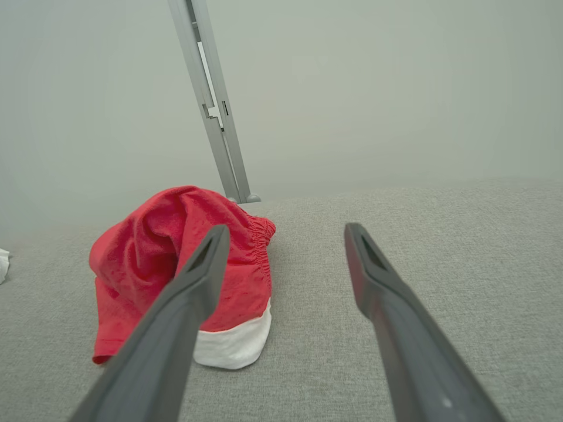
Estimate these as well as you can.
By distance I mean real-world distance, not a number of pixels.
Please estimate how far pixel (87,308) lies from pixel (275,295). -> ~8.2 in
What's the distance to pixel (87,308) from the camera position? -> Approximately 12.0 in.
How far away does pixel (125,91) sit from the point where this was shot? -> Roughly 28.1 in from the viewpoint.
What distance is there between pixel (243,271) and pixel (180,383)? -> Roughly 6.1 in in a straight line.
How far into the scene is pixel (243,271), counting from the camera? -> I'd say 8.7 in.
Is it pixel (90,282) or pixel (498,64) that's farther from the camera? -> Probably pixel (498,64).
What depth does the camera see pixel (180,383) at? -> Close to 2.6 in.
